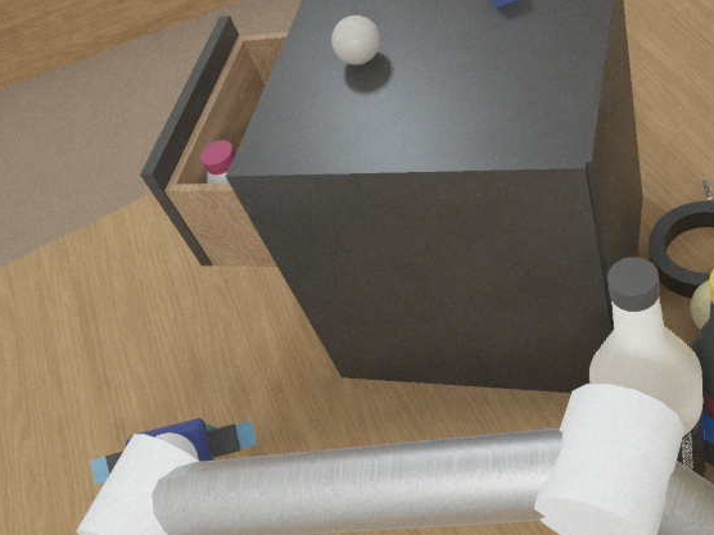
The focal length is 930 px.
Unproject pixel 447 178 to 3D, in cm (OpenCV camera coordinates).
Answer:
(6.5, -6.4, 67.4)

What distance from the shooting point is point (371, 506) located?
1.864ft

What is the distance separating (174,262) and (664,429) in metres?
0.740

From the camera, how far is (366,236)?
2.477 ft

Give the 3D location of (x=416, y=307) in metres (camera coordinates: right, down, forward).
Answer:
(0.052, 0.035, 0.821)

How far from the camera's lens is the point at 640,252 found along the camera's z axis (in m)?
0.951

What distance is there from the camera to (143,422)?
39.49 inches

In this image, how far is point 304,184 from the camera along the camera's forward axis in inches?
28.30

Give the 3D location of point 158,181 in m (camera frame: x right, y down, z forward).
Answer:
(-0.171, -0.074, 0.801)

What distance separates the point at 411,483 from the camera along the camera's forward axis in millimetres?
559

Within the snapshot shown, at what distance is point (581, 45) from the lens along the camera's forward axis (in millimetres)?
709

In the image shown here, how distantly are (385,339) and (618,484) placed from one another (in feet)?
1.300

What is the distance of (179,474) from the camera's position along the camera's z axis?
0.630 meters

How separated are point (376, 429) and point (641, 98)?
0.501m

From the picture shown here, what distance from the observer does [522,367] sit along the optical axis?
2.824ft
